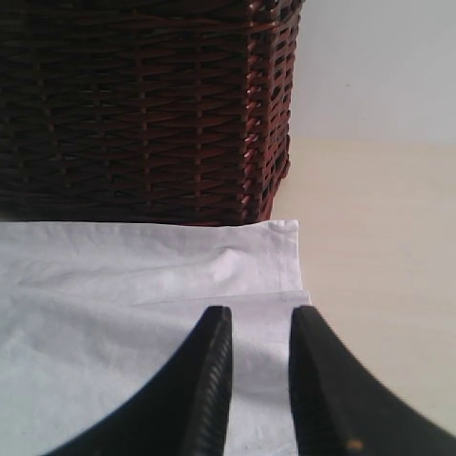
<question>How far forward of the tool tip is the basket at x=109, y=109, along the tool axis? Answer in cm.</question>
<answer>~27.7cm.</answer>
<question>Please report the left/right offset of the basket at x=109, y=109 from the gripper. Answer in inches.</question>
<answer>4.6in left.</answer>
